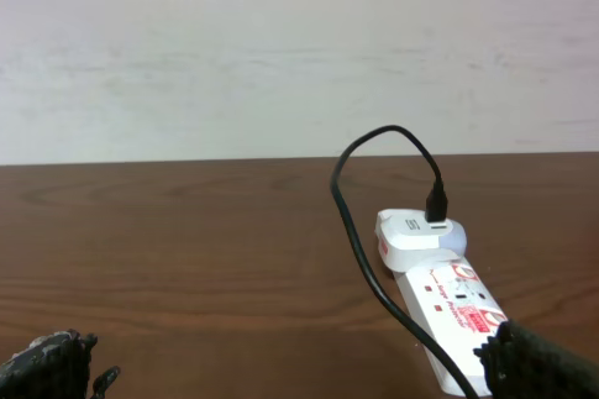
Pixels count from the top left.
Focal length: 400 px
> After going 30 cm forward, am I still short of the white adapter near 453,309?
no
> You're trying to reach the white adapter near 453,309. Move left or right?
right
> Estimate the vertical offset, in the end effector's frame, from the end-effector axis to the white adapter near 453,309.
down: 11.2 cm
